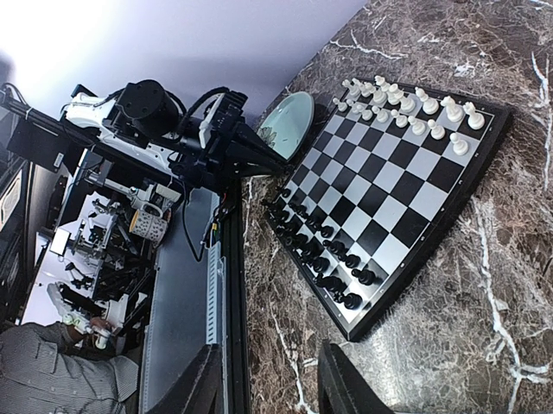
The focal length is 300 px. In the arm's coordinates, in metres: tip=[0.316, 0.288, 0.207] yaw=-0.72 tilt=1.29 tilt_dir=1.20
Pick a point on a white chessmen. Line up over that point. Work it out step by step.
White chessmen: at (477, 121)
Going straight down, the gripper lands at: (447, 365)
Gap right in the picture ≈ 0.115 m
Gap up in the picture ≈ 0.194 m
Picture right, in the arm's axes = (cos(yaw), sin(yaw)) = (cos(-0.72), sin(-0.72)) = (0.752, -0.659)
Picture up, in the arm's axes = (-sin(yaw), cos(yaw)) = (0.659, 0.752)
Move = gap right × picture right + gap up × picture up = 0.115 × (0.752, -0.659) + 0.194 × (0.659, 0.752) = (0.214, 0.070) m
Goal = tip + move = (0.316, 0.288) + (0.214, 0.070) = (0.530, 0.358) m
Distance to move = √(0.214² + 0.070²) = 0.225 m
Lined up already (within 0.02 m)? 0.225 ≥ 0.02, so no
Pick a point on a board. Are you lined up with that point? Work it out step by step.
Board: at (390, 187)
Going straight down, the gripper lands at: (447, 365)
Gap right in the picture ≈ -0.003 m
Gap up in the picture ≈ 0.190 m
Picture right, in the arm's axes = (cos(yaw), sin(yaw)) = (cos(-0.72), sin(-0.72)) = (0.752, -0.659)
Picture up, in the arm's axes = (-sin(yaw), cos(yaw)) = (0.659, 0.752)
Move = gap right × picture right + gap up × picture up = -0.003 × (0.752, -0.659) + 0.190 × (0.659, 0.752) = (0.123, 0.145) m
Goal = tip + move = (0.316, 0.288) + (0.123, 0.145) = (0.439, 0.433) m
Distance to move = √(0.123² + 0.145²) = 0.190 m
Lined up (within 0.02 m)? 0.190 ≥ 0.02, so no
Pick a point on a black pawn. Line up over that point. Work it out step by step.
Black pawn: at (365, 276)
Going straight down, the gripper lands at: (447, 365)
Gap right in the picture ≈ -0.055 m
Gap up in the picture ≈ 0.105 m
Picture right, in the arm's axes = (cos(yaw), sin(yaw)) = (cos(-0.72), sin(-0.72)) = (0.752, -0.659)
Picture up, in the arm's axes = (-sin(yaw), cos(yaw)) = (0.659, 0.752)
Move = gap right × picture right + gap up × picture up = -0.055 × (0.752, -0.659) + 0.105 × (0.659, 0.752) = (0.028, 0.115) m
Goal = tip + move = (0.316, 0.288) + (0.028, 0.115) = (0.344, 0.403) m
Distance to move = √(0.028² + 0.115²) = 0.118 m
Lined up already (within 0.02 m)? 0.118 ≥ 0.02, so no
